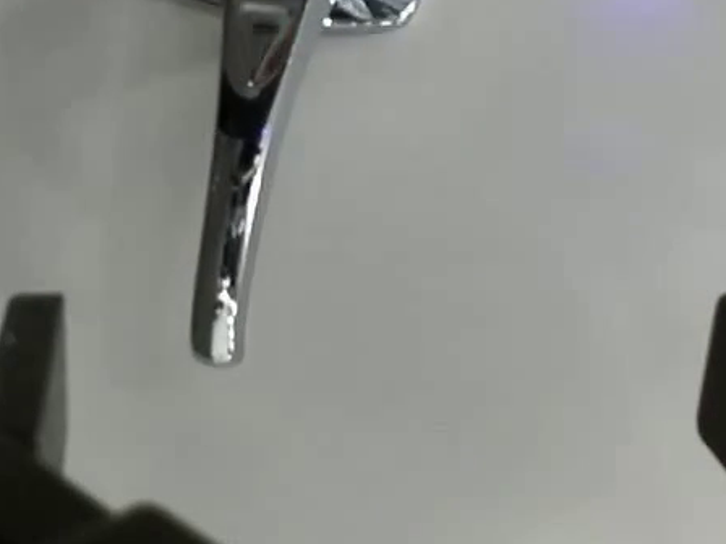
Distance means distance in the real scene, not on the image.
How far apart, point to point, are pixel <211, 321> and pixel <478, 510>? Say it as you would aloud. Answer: eight centimetres
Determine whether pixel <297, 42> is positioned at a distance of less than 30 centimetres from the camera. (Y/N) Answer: Y
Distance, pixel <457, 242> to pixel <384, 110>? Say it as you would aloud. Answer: four centimetres
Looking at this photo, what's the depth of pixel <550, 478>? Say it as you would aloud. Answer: twenty-nine centimetres
